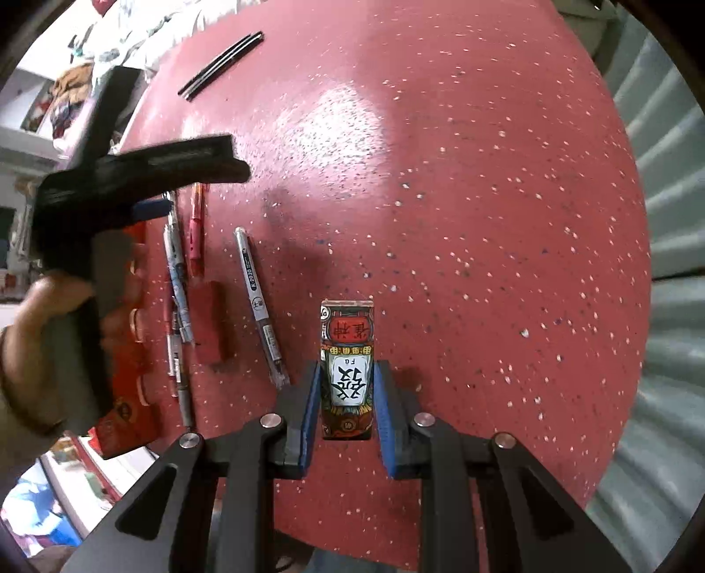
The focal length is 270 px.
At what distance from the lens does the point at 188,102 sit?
0.232m

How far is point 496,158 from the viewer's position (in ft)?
0.449

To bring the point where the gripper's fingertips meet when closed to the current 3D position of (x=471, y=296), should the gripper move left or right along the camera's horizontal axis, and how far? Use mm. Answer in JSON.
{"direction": "right", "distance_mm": 69}

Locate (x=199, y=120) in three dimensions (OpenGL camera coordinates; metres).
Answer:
(-0.171, 0.201, -0.221)

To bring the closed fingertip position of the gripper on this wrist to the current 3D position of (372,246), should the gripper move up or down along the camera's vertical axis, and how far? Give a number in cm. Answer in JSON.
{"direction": "up", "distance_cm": 6.9}

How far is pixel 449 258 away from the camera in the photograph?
151 millimetres

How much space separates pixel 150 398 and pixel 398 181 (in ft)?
1.079

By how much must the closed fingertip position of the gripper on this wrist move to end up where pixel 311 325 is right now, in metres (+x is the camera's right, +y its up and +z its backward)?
(-0.026, 0.019, -0.045)

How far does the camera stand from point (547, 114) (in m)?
0.119

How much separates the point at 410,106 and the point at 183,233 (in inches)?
8.71

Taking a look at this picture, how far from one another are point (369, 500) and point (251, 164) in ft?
0.903

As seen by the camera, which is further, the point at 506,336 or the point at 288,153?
the point at 288,153

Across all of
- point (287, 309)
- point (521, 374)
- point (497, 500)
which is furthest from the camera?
point (287, 309)

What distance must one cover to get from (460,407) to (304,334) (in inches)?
4.32

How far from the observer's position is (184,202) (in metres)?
0.216

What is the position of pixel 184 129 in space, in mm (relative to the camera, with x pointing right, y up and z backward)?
(-195, 198, -228)

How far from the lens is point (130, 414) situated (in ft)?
0.679

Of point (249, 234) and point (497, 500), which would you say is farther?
point (249, 234)

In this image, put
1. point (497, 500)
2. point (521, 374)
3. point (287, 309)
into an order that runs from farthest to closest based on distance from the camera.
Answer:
point (287, 309) > point (521, 374) > point (497, 500)

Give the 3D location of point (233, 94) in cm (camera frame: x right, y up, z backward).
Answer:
(-12.4, 21.7, -20.8)

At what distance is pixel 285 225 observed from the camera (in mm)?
182

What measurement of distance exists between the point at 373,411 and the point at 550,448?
130 mm

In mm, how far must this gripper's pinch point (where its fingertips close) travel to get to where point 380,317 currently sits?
45

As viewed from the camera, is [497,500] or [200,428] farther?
[200,428]

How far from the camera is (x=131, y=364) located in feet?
0.730

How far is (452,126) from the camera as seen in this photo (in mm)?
146

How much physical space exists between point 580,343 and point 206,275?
0.907ft
